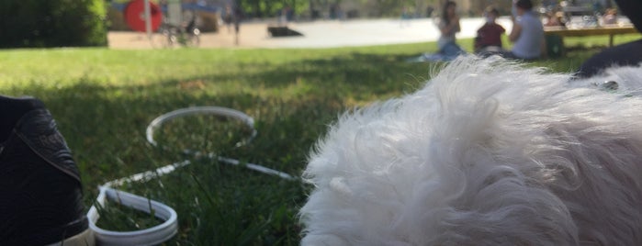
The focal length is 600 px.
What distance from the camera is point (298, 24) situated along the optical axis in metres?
52.0

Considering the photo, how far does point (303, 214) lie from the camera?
1.20 metres

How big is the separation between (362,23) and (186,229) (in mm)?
48392

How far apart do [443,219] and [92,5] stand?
830 inches

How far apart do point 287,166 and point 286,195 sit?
0.51 m

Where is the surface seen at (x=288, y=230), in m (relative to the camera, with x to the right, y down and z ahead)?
(-0.11, 0.35, 1.96)

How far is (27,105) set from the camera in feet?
5.89

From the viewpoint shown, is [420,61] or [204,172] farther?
[420,61]

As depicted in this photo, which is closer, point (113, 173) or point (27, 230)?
point (27, 230)

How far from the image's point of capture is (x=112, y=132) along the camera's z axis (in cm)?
376

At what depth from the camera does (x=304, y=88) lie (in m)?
5.89

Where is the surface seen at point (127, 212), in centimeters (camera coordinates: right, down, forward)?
(-74, 34, 230)

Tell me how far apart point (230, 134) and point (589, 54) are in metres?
9.40

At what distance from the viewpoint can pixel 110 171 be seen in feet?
9.78

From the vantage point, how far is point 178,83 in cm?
679

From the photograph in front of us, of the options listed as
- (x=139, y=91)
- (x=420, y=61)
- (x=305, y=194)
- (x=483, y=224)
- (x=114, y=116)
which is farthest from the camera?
(x=420, y=61)

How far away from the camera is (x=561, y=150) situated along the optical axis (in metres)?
0.93

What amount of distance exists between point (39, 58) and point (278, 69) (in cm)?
529

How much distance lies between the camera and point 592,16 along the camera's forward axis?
20844mm

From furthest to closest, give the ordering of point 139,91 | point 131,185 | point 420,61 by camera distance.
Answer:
point 420,61, point 139,91, point 131,185

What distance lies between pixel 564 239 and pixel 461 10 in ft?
164

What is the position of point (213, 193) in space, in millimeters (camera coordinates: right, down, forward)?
(-426, 278, 2371)

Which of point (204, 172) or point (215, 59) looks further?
point (215, 59)
